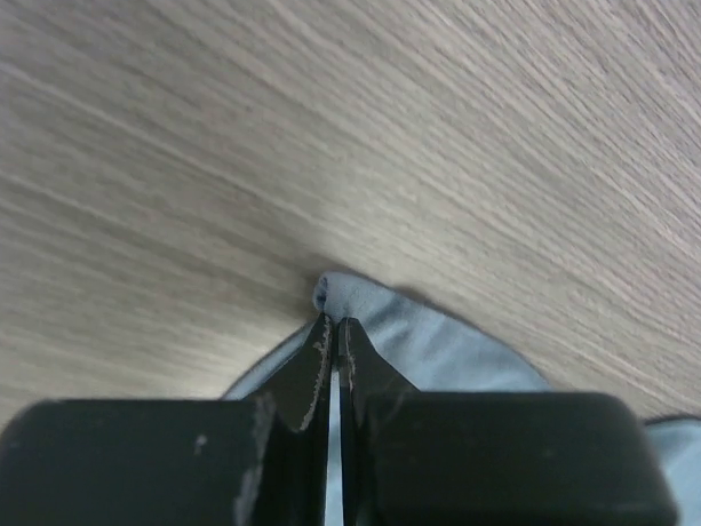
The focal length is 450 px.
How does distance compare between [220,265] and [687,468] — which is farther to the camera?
[687,468]

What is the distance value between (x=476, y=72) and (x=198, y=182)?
3.45 inches

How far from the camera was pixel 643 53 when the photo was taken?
0.149 m

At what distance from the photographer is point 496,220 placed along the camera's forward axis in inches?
6.26

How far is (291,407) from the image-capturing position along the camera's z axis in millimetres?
74

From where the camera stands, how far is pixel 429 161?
0.142 m

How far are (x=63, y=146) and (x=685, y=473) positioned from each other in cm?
35.8

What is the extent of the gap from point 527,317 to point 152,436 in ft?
0.577

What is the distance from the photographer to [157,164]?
11.8 cm

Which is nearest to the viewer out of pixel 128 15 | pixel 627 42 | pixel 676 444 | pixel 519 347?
pixel 128 15

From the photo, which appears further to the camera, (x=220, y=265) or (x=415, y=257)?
(x=415, y=257)

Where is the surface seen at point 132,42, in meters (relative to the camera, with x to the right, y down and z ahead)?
(-0.052, -0.052, 0.106)

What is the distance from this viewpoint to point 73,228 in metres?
0.118

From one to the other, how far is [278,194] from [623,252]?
146 millimetres

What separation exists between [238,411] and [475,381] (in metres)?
0.167

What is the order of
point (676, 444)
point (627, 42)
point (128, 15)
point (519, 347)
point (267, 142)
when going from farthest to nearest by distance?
point (676, 444)
point (519, 347)
point (627, 42)
point (267, 142)
point (128, 15)

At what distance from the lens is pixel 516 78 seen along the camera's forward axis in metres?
0.139

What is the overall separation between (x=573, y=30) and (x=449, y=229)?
0.072 metres

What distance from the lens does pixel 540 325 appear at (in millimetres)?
189

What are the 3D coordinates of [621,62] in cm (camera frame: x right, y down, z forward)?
(9.0, -6.7, 14.8)

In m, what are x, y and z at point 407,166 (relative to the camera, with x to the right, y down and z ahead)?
(0.018, -0.030, 0.140)

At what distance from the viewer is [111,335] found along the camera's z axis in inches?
5.27

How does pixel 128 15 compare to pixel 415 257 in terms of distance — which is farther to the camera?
pixel 415 257
